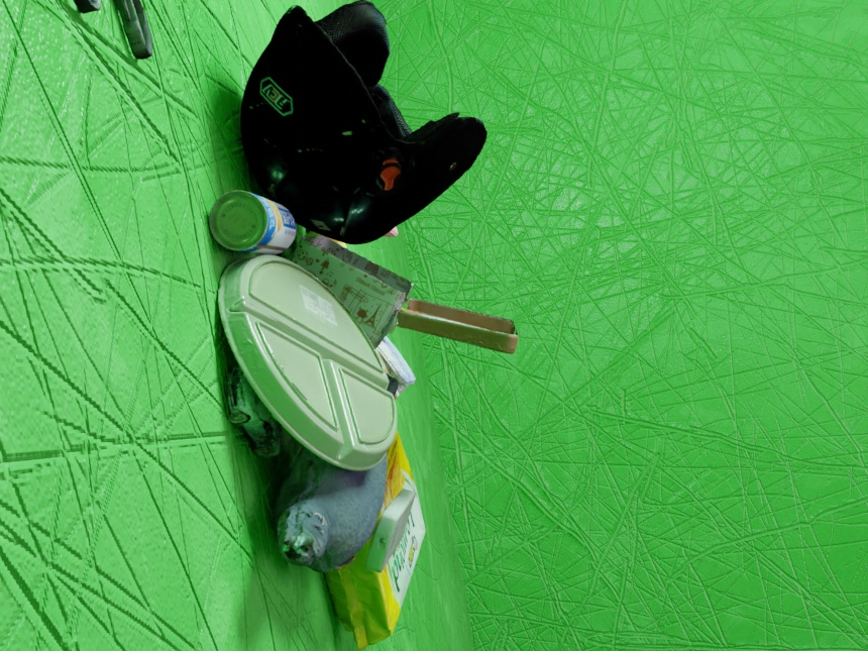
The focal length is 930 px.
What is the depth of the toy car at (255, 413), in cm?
80.1
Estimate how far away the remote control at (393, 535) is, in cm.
95.7
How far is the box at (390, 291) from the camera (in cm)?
104.9
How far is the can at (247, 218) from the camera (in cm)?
87.0
